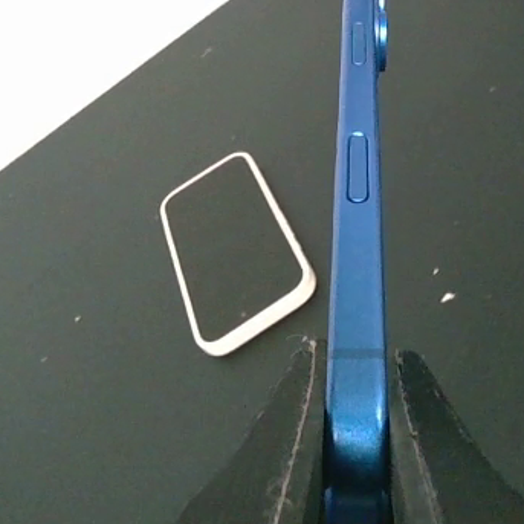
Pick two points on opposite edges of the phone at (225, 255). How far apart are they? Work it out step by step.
Actual size ≈ 7.7 cm
Endpoints: (178, 281), (287, 223)
Size in pixels = √((287 - 178)² + (281 - 223)²) = 123 px
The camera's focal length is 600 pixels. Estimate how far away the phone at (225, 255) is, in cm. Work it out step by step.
Depth = focal length · actual size / size in pixels = 600 · 7.7 / 123 = 37.6 cm
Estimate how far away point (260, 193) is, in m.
0.40
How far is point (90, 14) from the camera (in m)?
0.59
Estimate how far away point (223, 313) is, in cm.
34.6
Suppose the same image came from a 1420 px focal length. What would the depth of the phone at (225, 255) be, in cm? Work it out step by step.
Depth = focal length · actual size / size in pixels = 1420 · 7.7 / 123 = 88.9 cm
